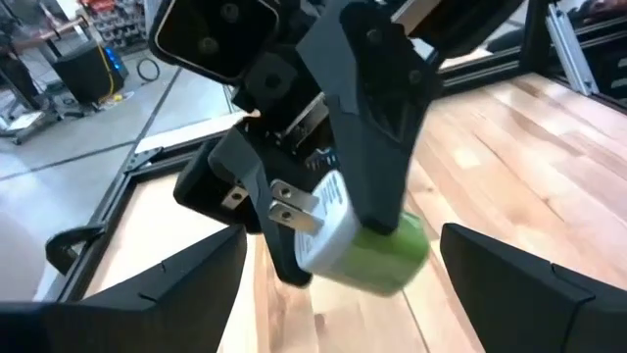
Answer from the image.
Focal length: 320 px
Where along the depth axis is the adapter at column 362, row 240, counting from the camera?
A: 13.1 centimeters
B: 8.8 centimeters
B: 8.8 centimeters
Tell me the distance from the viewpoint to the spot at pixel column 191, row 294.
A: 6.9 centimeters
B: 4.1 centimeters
A: 6.9 centimeters
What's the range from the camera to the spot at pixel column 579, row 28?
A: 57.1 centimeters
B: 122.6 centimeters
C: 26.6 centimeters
A: 57.1 centimeters
